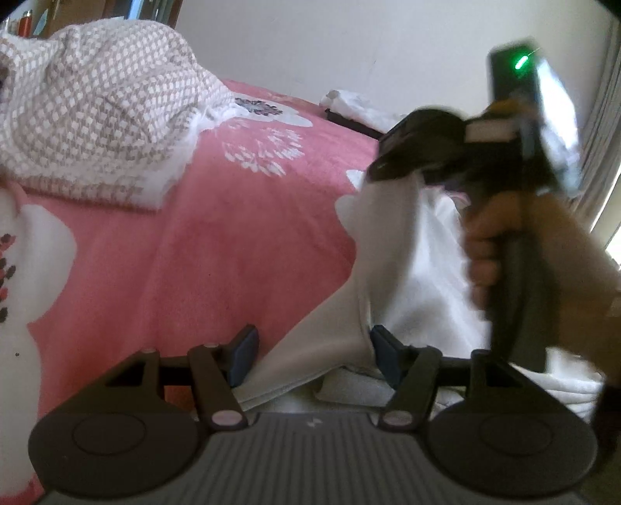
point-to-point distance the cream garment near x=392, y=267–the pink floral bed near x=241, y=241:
0.10 metres
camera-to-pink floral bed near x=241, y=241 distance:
0.20 metres
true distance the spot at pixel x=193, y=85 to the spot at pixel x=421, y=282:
0.35 metres
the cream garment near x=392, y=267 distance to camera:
0.17 metres
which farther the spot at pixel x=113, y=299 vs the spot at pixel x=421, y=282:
the spot at pixel x=421, y=282
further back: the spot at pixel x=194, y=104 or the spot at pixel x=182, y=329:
the spot at pixel x=194, y=104
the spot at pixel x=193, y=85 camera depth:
0.30 metres
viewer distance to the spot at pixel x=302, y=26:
1.16 metres
